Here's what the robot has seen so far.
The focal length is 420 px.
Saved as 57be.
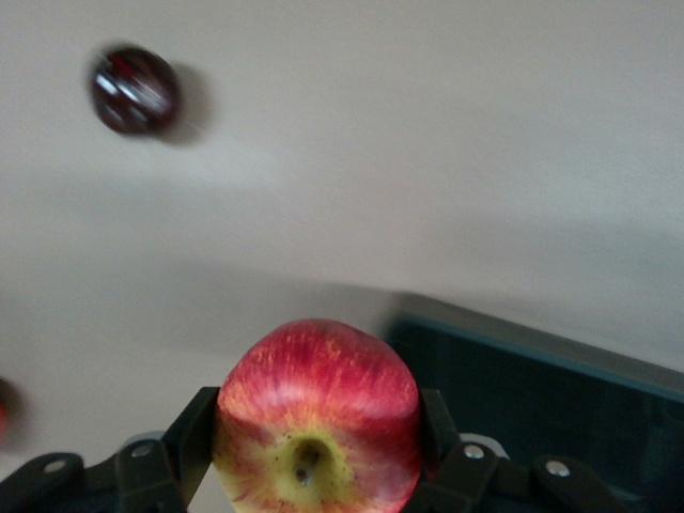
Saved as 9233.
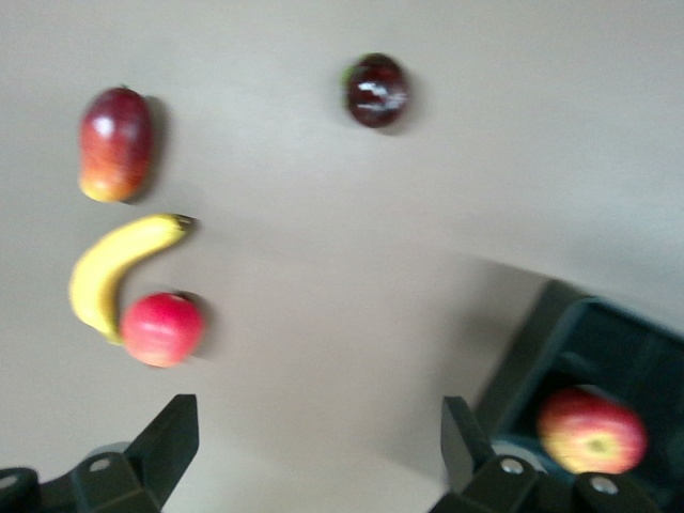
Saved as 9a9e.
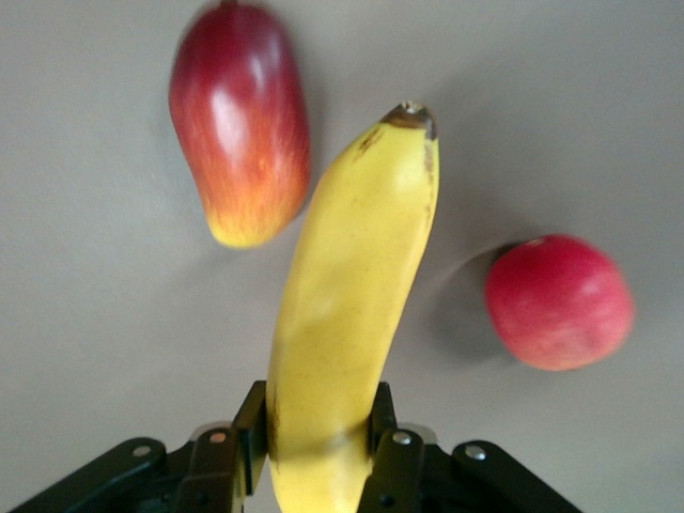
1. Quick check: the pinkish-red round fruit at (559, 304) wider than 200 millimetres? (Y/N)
N
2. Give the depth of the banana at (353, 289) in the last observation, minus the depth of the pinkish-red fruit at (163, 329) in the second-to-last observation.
-302 millimetres
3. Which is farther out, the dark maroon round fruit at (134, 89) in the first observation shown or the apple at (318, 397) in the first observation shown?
the dark maroon round fruit
